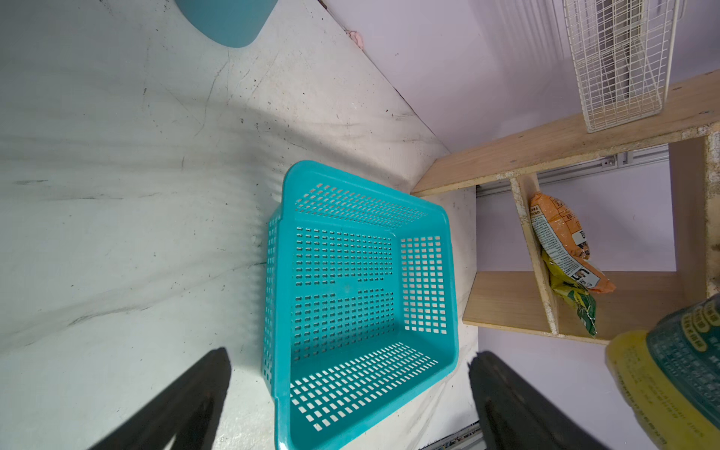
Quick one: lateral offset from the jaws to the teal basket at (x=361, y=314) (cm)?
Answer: Right: 1.1 cm.
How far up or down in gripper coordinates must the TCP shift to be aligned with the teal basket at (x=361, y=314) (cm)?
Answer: Down: 23.6 cm.
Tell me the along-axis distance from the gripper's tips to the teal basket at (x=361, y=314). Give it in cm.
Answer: 25.2 cm.
